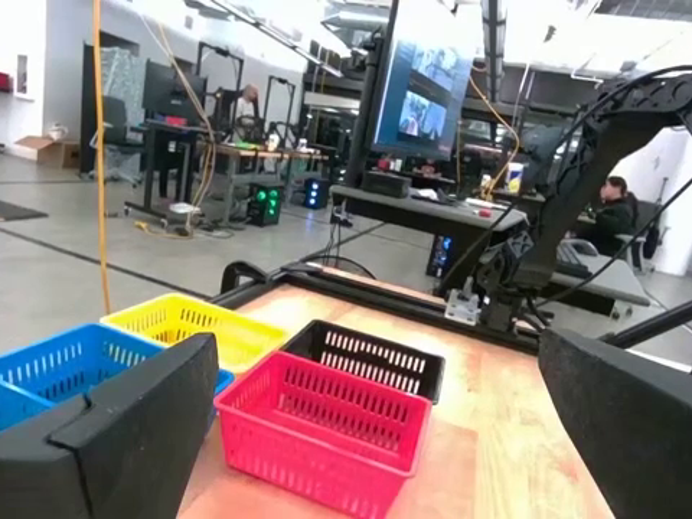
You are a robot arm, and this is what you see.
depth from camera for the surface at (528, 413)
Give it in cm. The camera sees the surface at (528, 413) at a depth of 53.5 centimetres.
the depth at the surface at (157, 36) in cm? Seen from the camera, the surface at (157, 36) lies at a depth of 449.8 centimetres.
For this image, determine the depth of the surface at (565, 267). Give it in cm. In this image, the depth of the surface at (565, 267) is roughly 106.1 centimetres.
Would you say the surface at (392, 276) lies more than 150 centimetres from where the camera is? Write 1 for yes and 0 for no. 1
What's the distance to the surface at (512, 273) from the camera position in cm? The surface at (512, 273) is at a depth of 70.7 centimetres.
